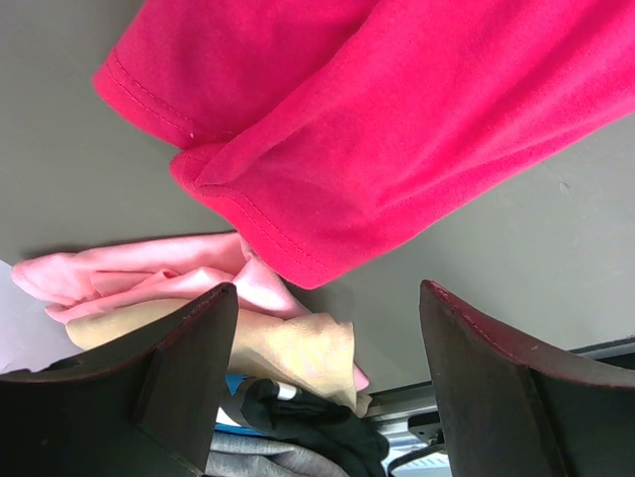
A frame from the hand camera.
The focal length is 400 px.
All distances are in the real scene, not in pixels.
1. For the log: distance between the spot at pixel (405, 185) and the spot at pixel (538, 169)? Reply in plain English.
It comes to 5.9 cm.
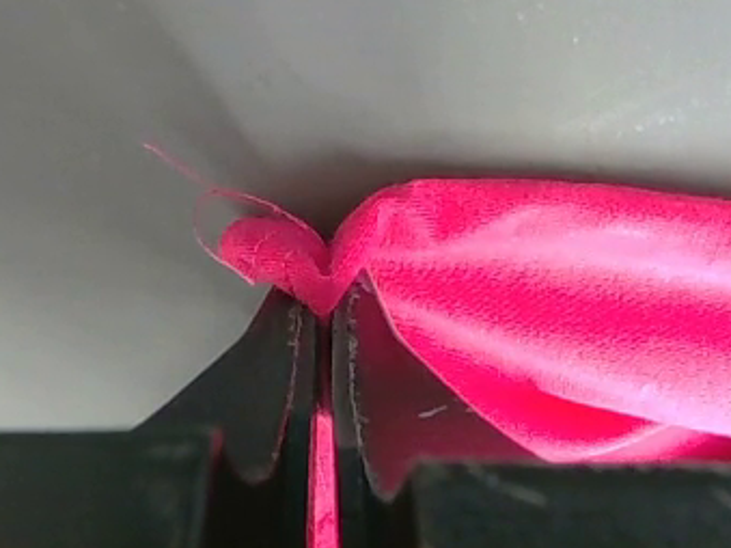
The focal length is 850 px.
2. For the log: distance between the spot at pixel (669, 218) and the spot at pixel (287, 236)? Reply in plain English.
It comes to 6.0 cm.
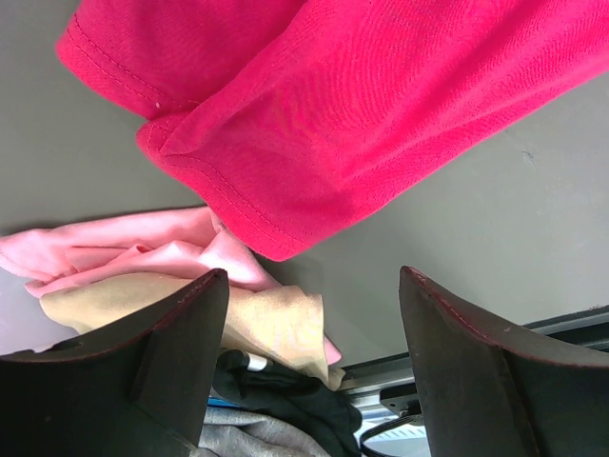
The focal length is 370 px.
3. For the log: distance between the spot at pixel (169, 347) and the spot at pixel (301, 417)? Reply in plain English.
It comes to 19.0 cm.
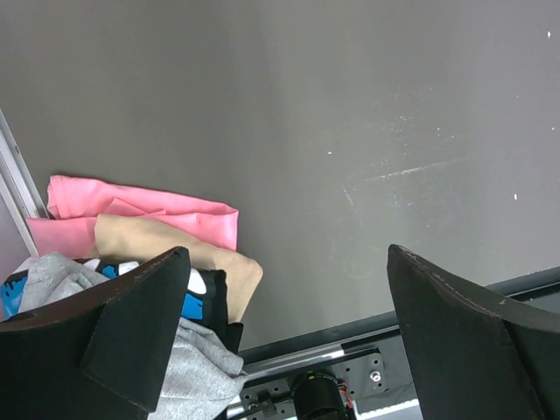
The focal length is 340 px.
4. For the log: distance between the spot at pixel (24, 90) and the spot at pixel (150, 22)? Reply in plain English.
It comes to 14.2 cm.
